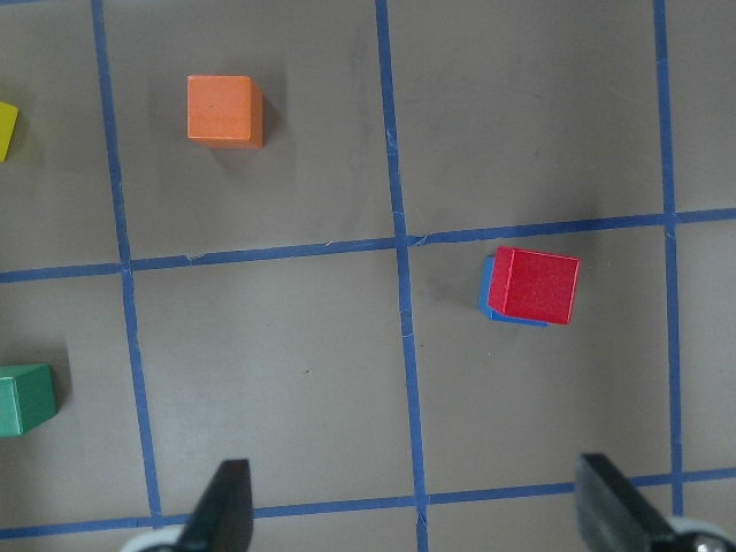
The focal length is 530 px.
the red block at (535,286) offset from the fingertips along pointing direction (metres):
0.224
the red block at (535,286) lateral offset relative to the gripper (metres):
right by 0.105
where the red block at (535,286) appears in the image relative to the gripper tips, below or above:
above
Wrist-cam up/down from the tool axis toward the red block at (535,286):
up
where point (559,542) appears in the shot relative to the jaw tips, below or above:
below
